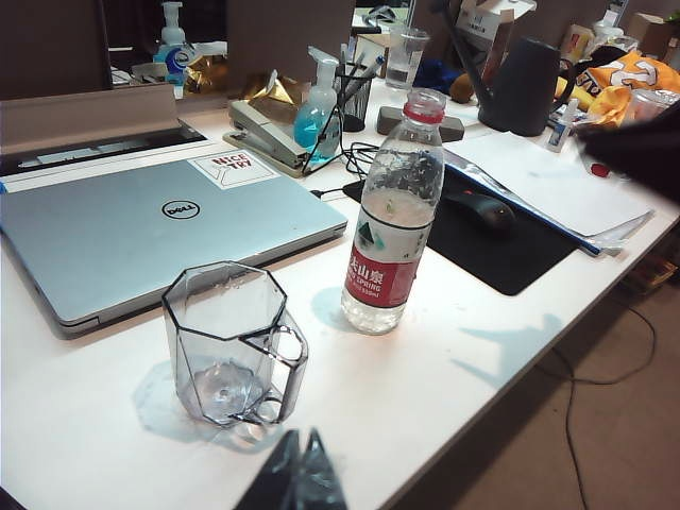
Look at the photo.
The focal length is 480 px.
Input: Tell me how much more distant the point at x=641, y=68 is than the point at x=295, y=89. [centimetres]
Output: Roughly 22.0 centimeters.
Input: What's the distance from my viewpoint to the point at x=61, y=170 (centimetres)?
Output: I'd estimate 61.0 centimeters.
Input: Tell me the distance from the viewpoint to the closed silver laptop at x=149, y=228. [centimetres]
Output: About 50.8 centimeters from the camera.
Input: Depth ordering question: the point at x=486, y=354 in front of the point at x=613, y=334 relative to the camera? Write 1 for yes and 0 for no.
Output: 1
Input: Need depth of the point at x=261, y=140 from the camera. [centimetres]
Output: Somewhere near 72.6 centimeters.
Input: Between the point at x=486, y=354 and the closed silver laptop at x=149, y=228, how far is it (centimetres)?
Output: 36.7 centimeters
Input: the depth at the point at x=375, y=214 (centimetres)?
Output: I'd say 39.3 centimeters.
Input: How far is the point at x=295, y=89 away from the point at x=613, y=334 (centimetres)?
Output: Straight line: 156.0 centimeters.
